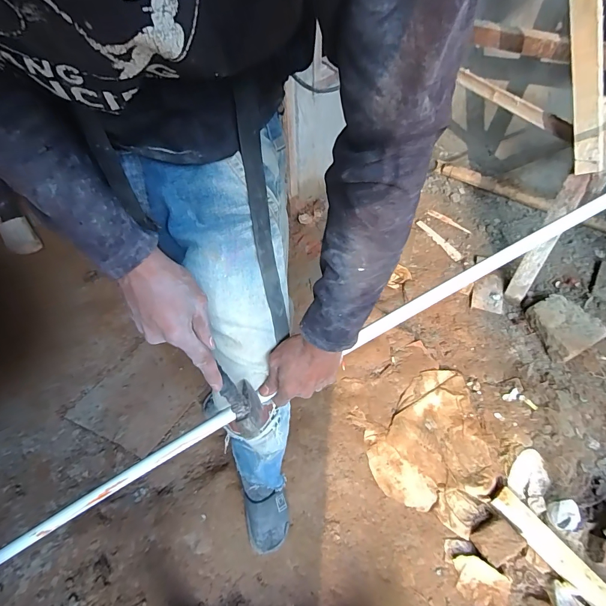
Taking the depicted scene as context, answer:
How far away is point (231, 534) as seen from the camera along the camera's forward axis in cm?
85.6

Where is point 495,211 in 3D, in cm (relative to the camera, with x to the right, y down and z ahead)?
(86.9, -41.2, 160.8)

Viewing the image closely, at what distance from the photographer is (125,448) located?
1.004 m

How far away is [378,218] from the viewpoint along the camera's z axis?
1.070ft

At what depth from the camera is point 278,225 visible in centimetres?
46.4

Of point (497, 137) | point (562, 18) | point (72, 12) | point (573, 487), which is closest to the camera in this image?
point (72, 12)

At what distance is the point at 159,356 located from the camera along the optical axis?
1184 mm

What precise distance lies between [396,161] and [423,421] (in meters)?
0.907

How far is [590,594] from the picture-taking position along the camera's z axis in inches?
33.40

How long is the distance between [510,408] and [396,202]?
103.2 cm

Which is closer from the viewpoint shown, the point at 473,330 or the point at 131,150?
the point at 131,150

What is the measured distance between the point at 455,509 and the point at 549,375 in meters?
0.527

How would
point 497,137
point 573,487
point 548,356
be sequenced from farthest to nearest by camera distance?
point 497,137, point 548,356, point 573,487

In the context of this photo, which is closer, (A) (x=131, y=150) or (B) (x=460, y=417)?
(A) (x=131, y=150)

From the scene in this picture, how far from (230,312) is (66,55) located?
0.289 m

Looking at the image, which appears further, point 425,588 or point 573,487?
point 573,487

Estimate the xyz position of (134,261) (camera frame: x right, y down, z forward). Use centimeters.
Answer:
(-16.1, -3.9, 34.2)

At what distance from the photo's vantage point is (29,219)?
4.992 feet

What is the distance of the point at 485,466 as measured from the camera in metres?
1.005

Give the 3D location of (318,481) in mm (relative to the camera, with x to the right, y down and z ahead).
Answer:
(40, 467, 934)

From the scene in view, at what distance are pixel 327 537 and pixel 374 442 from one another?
0.855ft

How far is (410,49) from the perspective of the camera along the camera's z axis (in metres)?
0.213

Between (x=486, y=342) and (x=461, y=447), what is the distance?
0.380m
